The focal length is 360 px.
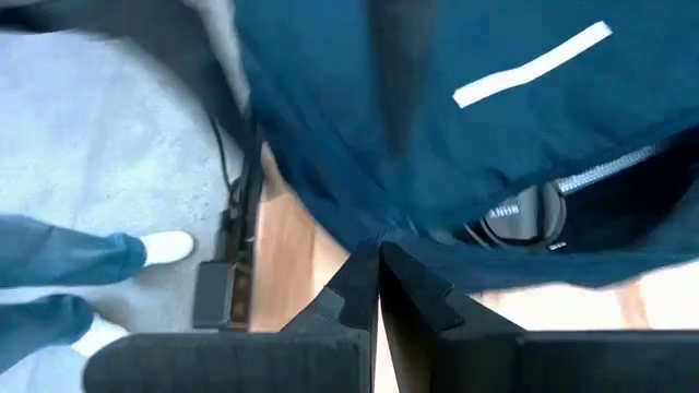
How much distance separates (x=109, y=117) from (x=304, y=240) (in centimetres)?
142.9

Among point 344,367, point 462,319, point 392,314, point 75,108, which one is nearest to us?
point 344,367

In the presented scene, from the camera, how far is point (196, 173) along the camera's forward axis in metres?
1.272

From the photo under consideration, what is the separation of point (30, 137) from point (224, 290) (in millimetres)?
1609

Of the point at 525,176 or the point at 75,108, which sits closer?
the point at 525,176

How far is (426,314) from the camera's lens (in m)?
0.064

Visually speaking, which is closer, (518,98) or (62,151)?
(518,98)

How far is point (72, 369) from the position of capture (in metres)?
1.106

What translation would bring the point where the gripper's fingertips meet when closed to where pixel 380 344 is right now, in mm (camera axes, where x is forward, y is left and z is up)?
(165, -14, -95)

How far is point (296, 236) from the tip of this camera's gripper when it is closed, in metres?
0.205

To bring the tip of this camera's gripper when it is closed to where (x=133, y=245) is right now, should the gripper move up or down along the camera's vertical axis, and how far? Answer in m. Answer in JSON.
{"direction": "down", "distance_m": 0.125}

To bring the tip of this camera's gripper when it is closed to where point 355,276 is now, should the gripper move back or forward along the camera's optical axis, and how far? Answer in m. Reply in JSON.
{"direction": "back", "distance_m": 0.030}

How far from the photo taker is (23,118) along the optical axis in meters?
1.373

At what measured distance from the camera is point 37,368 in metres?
1.107

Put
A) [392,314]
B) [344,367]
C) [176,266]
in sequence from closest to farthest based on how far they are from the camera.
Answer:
[344,367] → [392,314] → [176,266]

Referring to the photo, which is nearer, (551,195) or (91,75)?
(551,195)

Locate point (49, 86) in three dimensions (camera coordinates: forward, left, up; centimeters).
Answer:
(142.2, 120.9, 44.8)

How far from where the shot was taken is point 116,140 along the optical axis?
1.329 metres

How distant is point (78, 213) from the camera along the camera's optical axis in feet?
4.037

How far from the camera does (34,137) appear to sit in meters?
1.343

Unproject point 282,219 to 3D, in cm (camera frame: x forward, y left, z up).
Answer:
(31.1, 5.8, -2.0)

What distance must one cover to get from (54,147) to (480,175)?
162.3 centimetres

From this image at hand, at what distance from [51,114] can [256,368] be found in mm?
1803

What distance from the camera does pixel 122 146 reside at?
1319 mm

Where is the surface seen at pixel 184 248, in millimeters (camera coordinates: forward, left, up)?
(1168, 542, -168)

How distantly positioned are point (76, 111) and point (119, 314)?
2.713 feet
